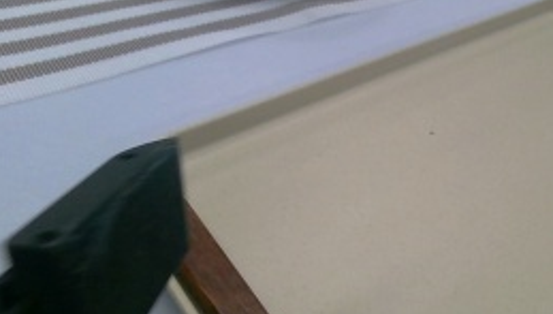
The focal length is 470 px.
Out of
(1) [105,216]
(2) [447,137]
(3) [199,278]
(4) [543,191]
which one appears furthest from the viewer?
(2) [447,137]

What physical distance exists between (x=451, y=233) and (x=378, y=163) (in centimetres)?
4.6

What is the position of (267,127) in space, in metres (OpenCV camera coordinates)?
(-0.003, -0.014, 0.218)

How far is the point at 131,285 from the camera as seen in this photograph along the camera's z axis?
0.075 meters

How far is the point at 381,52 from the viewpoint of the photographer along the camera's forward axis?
0.938 ft

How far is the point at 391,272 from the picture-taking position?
0.171 metres

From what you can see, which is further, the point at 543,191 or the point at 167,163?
the point at 543,191

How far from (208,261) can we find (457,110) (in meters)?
0.161

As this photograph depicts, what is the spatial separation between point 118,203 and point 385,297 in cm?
11.9

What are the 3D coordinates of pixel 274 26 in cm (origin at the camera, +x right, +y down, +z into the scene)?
(0.0, -8.2, 29.3)

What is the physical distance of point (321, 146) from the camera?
21.4cm

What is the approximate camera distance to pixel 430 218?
18.9cm

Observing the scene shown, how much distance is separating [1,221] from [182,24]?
150 mm

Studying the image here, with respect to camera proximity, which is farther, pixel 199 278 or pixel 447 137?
pixel 447 137

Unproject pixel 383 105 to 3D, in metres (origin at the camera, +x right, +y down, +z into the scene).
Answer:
(0.057, -0.027, 0.239)

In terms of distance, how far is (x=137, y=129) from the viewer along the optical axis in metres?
0.219

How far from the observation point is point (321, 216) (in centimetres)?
18.7

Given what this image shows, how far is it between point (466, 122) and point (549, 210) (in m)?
0.063

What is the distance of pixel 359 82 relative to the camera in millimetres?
247

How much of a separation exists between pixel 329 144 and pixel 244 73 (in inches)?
2.77

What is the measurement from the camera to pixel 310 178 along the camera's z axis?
0.656 feet

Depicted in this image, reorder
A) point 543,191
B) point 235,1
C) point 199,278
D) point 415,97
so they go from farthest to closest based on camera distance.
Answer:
point 235,1
point 415,97
point 543,191
point 199,278

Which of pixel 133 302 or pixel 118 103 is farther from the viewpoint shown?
pixel 118 103
